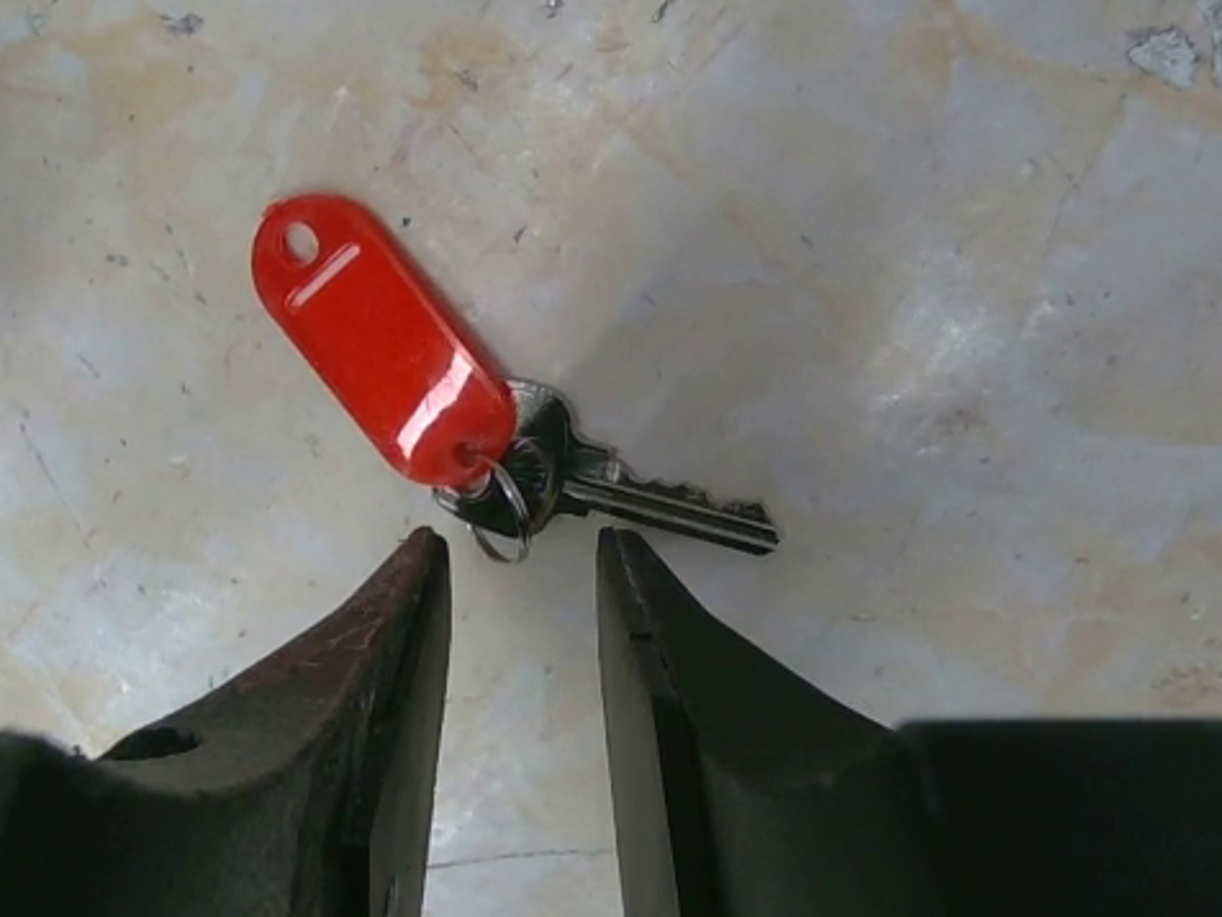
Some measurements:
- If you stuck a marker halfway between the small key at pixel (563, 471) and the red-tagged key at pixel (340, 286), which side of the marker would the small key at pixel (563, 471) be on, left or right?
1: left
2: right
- 2
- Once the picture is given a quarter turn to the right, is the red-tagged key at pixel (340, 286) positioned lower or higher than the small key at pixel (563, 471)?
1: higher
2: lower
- 1
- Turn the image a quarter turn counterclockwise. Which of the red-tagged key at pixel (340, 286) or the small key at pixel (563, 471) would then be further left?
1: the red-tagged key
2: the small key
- 1
